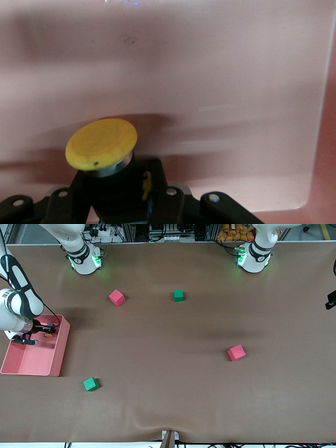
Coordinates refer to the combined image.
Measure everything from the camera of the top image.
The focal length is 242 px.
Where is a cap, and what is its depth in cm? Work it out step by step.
Location: (101, 144)
Edge pixels: (65, 156), (136, 132)
Size in the image = sqrt((136 - 65)^2 + (156 - 132)^2) = 75 px
Physical size: about 3.9 cm
Depth = focal length * physical size / size in the image = 242 * 3.9 / 75 = 12.6 cm
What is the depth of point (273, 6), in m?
0.12
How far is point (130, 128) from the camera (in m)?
0.14
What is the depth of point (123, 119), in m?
0.15
